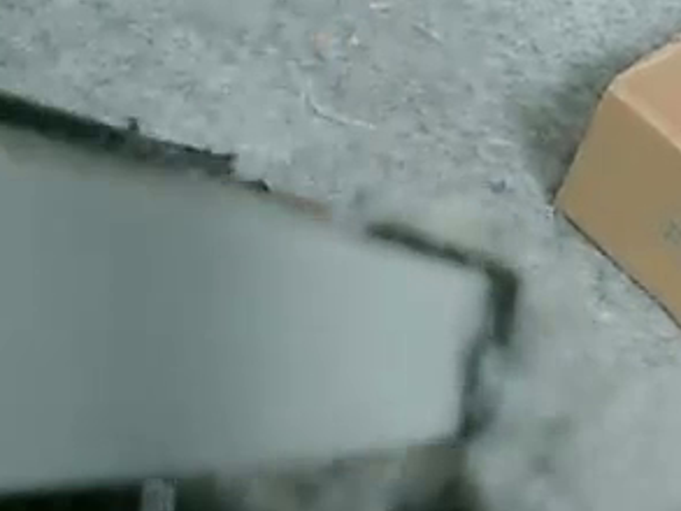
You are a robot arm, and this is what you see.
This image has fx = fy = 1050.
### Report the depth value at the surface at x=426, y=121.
13.2 inches

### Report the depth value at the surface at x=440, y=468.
4.0 inches

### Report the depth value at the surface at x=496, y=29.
14.6 inches

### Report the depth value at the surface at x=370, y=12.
14.4 inches

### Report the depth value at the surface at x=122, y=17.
13.4 inches

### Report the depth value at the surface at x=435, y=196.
12.4 inches

